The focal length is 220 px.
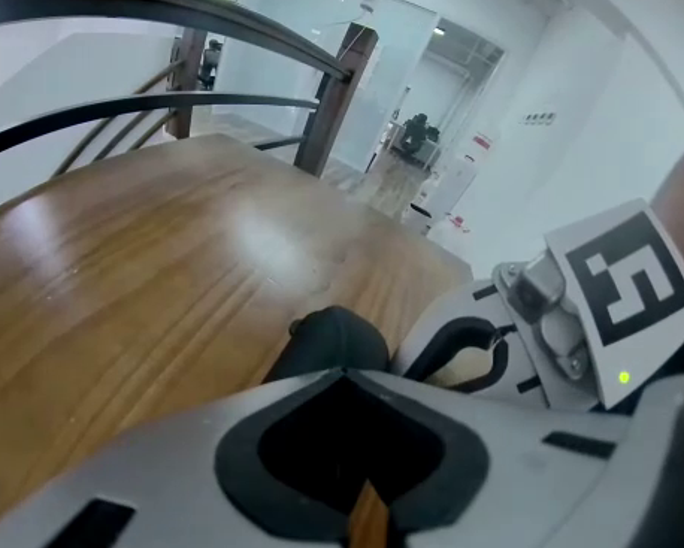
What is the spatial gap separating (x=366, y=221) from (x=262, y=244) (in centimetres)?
18.3

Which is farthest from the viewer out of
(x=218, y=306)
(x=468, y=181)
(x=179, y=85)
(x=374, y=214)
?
(x=468, y=181)

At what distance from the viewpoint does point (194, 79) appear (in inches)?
51.89

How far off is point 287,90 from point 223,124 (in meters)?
1.049

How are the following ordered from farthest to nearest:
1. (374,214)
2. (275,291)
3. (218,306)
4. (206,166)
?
1. (374,214)
2. (206,166)
3. (275,291)
4. (218,306)

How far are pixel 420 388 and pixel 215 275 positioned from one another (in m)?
0.174

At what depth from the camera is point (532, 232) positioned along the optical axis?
3.806 feet

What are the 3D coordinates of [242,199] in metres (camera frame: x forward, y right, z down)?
(0.266, -0.128, -0.095)

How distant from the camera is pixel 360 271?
26.0 centimetres

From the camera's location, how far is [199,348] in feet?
0.444

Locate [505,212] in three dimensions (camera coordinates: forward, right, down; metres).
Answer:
(1.400, 1.188, -0.430)

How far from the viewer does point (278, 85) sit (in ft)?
8.335

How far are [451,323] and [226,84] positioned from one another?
428.6 cm

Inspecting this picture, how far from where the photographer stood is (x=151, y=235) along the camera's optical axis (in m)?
0.173

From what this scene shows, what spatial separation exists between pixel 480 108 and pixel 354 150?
177.7 cm

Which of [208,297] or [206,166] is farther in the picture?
[206,166]

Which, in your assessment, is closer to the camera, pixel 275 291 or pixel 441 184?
pixel 275 291

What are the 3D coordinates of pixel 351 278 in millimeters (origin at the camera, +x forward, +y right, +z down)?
(245, 11, 5)

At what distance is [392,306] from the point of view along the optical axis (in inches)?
9.40

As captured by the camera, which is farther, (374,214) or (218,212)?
(374,214)

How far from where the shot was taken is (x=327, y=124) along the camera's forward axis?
1183 millimetres

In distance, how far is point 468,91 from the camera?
3810mm

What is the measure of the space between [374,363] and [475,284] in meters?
0.088
